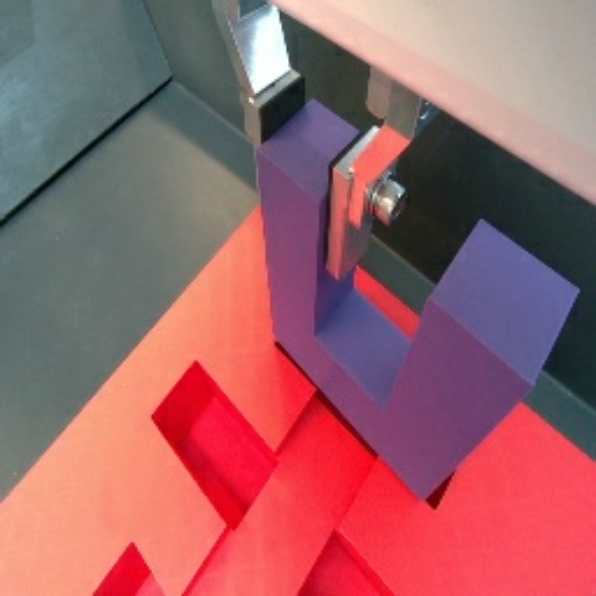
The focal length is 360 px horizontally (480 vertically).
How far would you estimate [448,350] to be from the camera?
0.108m

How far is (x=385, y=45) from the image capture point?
75 millimetres

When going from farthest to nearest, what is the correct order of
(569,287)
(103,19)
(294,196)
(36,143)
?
1. (103,19)
2. (36,143)
3. (294,196)
4. (569,287)

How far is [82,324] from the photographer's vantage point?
11.26 inches

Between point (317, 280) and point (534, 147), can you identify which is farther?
point (317, 280)

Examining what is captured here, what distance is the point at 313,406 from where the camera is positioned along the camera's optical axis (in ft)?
0.666

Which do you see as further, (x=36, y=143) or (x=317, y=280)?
(x=36, y=143)

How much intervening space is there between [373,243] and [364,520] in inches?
6.83

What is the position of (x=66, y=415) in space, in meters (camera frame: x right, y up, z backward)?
(-0.160, -0.063, -0.257)

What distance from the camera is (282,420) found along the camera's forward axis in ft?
0.631

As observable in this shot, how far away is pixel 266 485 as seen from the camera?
18.8cm

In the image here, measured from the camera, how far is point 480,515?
168 mm

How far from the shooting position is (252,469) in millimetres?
226

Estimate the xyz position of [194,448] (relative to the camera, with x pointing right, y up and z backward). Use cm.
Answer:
(-6.2, -7.2, -23.2)

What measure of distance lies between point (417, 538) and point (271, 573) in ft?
0.229

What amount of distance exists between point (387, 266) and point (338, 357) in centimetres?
13.6

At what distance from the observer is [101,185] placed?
1.135 feet

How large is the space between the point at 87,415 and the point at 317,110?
17.1 cm

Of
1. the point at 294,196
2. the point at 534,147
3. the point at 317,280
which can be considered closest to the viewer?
the point at 534,147

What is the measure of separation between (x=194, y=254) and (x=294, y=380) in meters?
0.148

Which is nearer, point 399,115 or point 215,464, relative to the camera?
point 399,115

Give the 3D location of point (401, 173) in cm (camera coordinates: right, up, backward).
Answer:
(8.1, 6.8, -26.6)

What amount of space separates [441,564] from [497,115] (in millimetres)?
153
